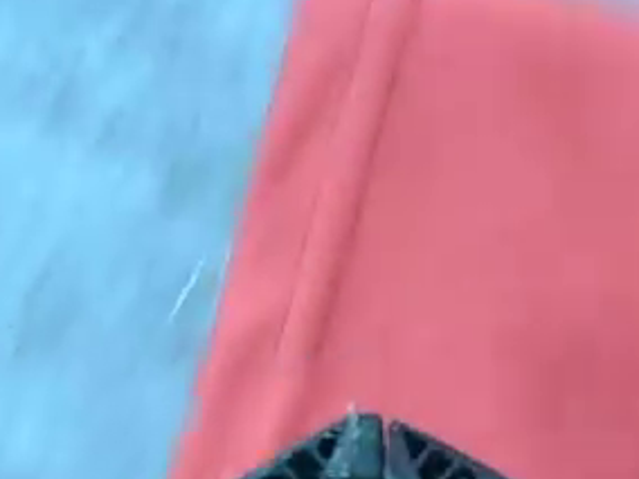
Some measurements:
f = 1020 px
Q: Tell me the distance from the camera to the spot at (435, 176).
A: 17.4 centimeters
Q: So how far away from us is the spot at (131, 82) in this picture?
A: 18.0 centimeters
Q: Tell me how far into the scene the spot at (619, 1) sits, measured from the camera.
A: 17.2 centimeters
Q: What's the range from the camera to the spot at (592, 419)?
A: 17.0 centimeters
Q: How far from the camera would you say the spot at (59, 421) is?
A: 17.8 centimeters
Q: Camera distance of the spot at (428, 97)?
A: 17.5 centimeters
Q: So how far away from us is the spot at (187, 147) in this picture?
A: 17.9 centimeters
